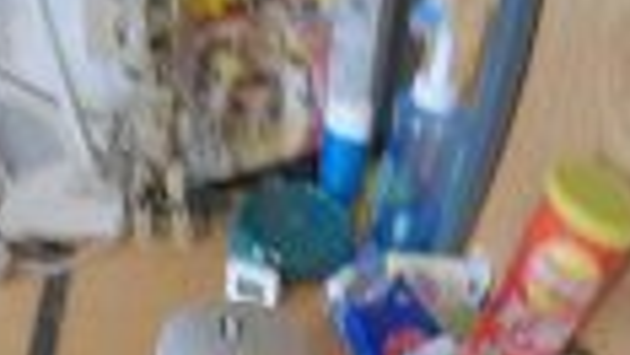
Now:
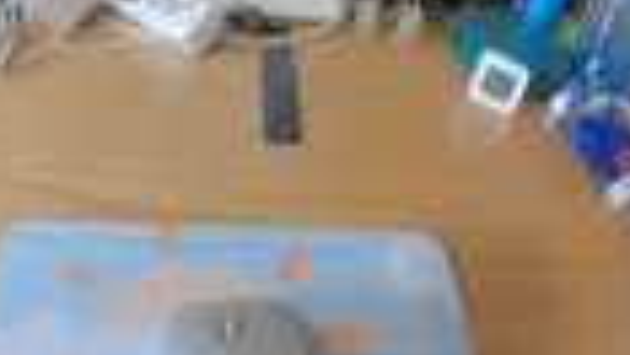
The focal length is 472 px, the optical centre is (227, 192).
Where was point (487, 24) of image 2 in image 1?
[266, 212]
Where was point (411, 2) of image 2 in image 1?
[179, 210]
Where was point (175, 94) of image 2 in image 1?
out of view
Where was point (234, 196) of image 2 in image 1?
out of view
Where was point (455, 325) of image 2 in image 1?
out of view
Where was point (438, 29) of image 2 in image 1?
[220, 225]
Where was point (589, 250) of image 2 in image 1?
out of view
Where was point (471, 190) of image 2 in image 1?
out of view
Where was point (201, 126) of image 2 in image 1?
out of view
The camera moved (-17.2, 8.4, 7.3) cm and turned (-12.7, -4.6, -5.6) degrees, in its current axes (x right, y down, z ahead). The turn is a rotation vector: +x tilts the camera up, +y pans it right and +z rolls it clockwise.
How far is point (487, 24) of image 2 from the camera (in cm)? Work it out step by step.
Match in image 1: (266, 212)
Lens distortion: too large to triangulate
Depth by eye ≈ 37.3 cm
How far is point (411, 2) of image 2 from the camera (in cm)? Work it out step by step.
Match in image 1: (179, 210)
Lens distortion: too large to triangulate
Depth by eye ≈ 37.4 cm
